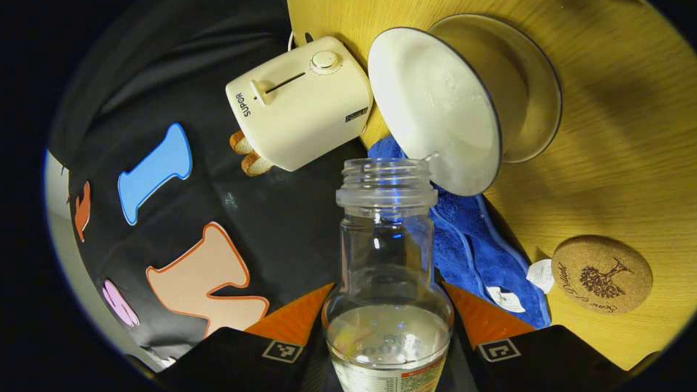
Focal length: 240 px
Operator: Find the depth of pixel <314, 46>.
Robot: roughly 23.2 cm
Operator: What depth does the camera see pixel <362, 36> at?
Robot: roughly 19.7 cm
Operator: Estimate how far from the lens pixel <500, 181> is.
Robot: roughly 16.6 cm
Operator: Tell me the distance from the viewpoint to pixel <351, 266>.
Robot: roughly 9.2 cm
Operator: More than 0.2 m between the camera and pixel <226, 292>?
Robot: yes
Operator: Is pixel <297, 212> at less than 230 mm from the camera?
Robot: no
